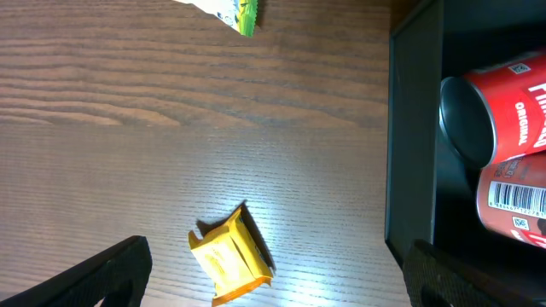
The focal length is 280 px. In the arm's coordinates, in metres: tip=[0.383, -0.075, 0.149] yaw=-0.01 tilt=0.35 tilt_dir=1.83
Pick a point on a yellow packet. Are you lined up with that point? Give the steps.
Yellow packet: pixel (228, 255)
Going straight down, the gripper lands at: (290, 169)
Gap right in the image ~ -0.052 m
Gap up in the image ~ -0.074 m
Image right, in the arm's axes = (cos(yaw), sin(yaw)) = (cos(-0.01), sin(-0.01)) = (1.000, -0.010)
Image up, in the arm's axes = (-sin(yaw), cos(yaw)) = (0.010, 1.000)
Move = gap right * image right + gap up * image up = -0.052 * (1.000, -0.010) + (-0.074) * (0.010, 1.000) = (-0.053, -0.073) m
Target = tip + move = (0.383, -0.075) + (-0.053, -0.073) = (0.330, -0.148) m
Distance to move = sqrt((-0.053)**2 + (-0.073)**2) = 0.090 m
Lined up (within 0.02 m)? 0.090 >= 0.02, so no
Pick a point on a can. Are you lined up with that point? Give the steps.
Can: pixel (493, 98)
Going straight down, the gripper lands at: (290, 169)
Gap right in the image ~ 0.123 m
Gap up in the image ~ 0.059 m
Image right, in the arm's axes = (cos(yaw), sin(yaw)) = (cos(-0.01), sin(-0.01)) = (1.000, -0.010)
Image up, in the arm's axes = (-sin(yaw), cos(yaw)) = (0.010, 1.000)
Move = gap right * image right + gap up * image up = 0.123 * (1.000, -0.010) + 0.059 * (0.010, 1.000) = (0.124, 0.058) m
Target = tip + move = (0.383, -0.075) + (0.124, 0.058) = (0.507, -0.017) m
Distance to move = sqrt(0.124**2 + 0.058**2) = 0.137 m
Lined up (within 0.02 m)? 0.137 >= 0.02, so no
